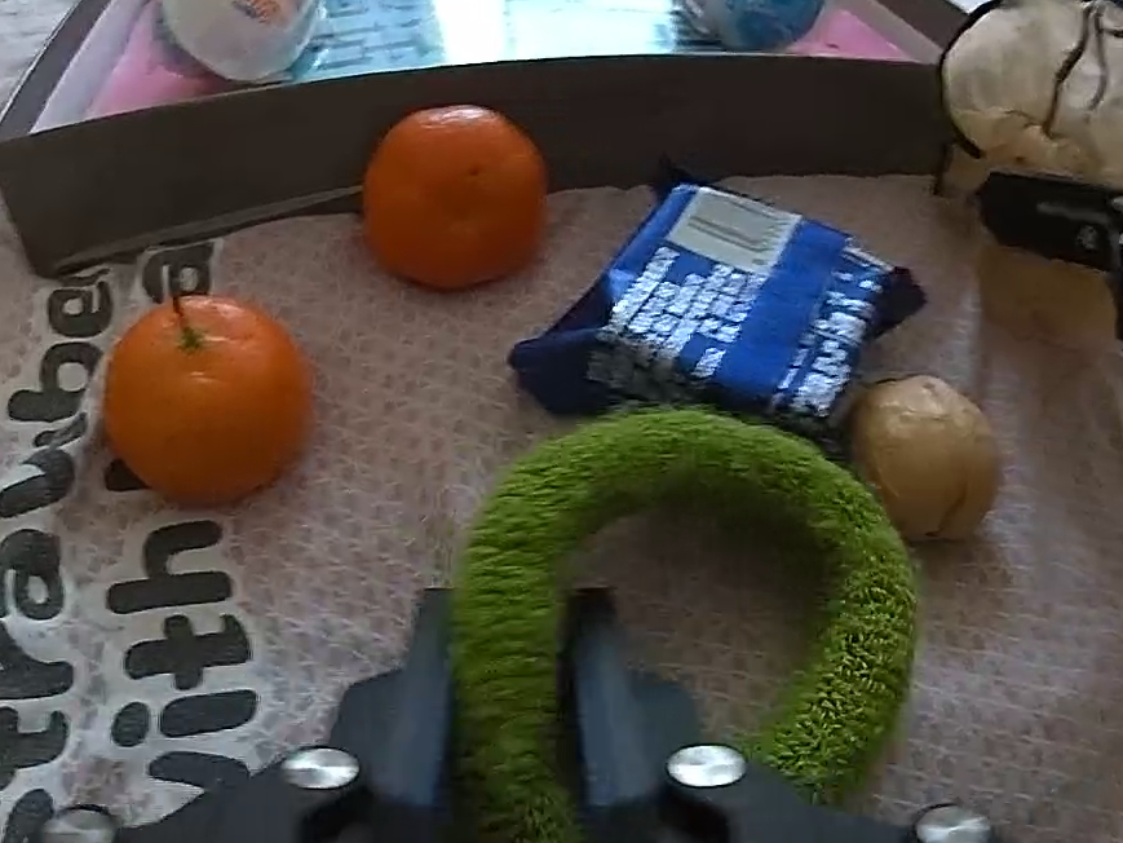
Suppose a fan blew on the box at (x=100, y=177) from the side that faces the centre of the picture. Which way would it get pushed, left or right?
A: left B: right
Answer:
A
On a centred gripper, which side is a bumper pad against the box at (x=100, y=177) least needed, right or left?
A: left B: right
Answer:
B
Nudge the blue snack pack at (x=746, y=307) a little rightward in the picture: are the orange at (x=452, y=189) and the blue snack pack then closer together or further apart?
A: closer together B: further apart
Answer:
B
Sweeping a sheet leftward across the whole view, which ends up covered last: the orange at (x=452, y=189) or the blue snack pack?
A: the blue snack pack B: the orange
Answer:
B
